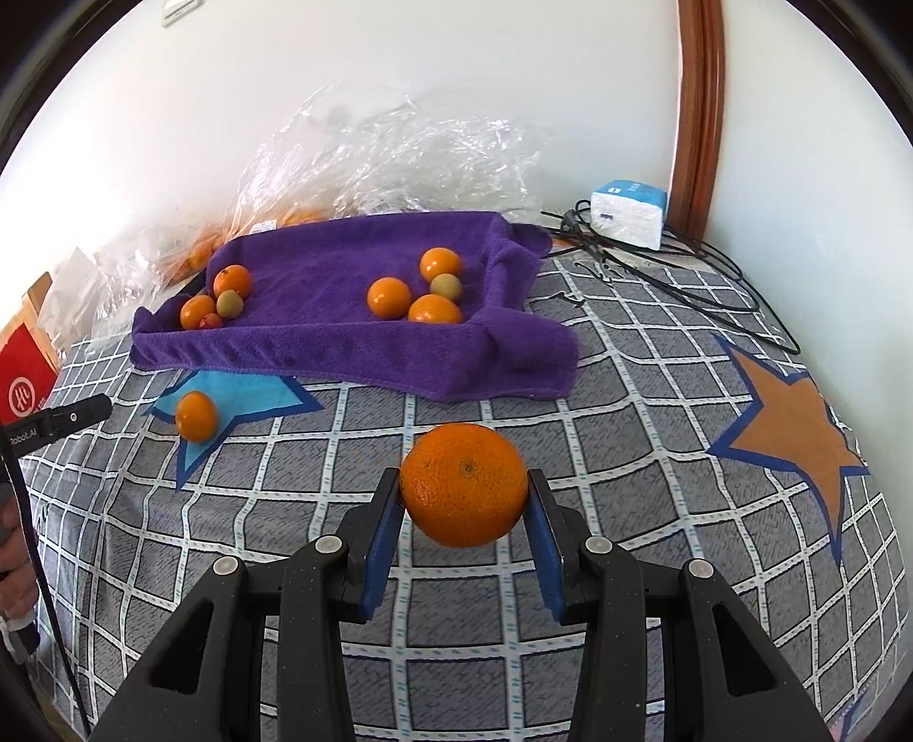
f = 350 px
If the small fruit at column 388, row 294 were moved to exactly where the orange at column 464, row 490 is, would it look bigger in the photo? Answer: yes
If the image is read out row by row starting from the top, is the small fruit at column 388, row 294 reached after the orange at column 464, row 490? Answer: no
